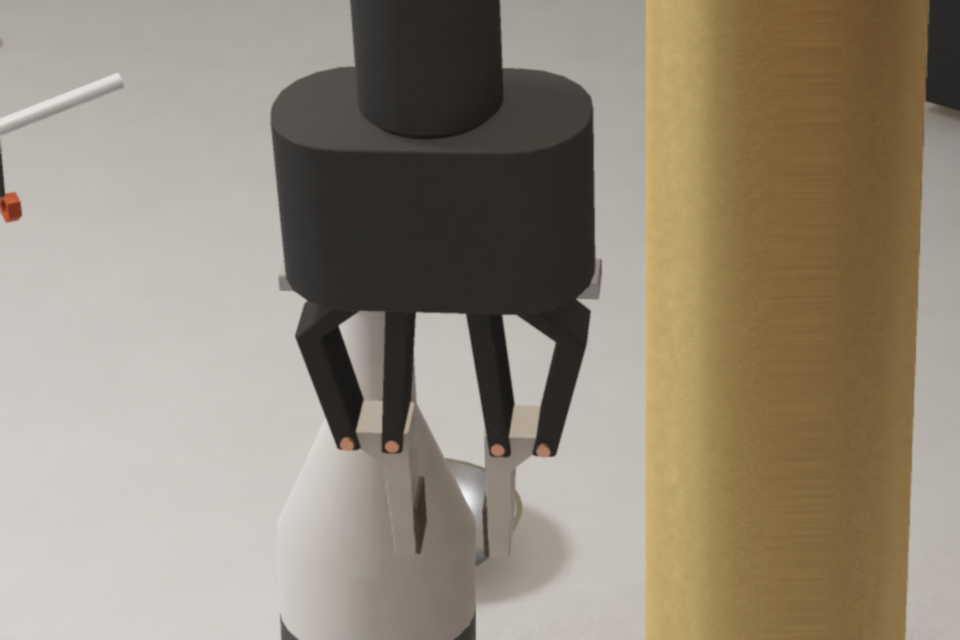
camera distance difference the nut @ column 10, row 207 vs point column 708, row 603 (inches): 19
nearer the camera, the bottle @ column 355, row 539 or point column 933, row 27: bottle @ column 355, row 539
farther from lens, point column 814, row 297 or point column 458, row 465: point column 458, row 465
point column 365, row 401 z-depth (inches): 32
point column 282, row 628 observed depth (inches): 37
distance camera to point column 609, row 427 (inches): 55
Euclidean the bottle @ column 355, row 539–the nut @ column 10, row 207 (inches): 7
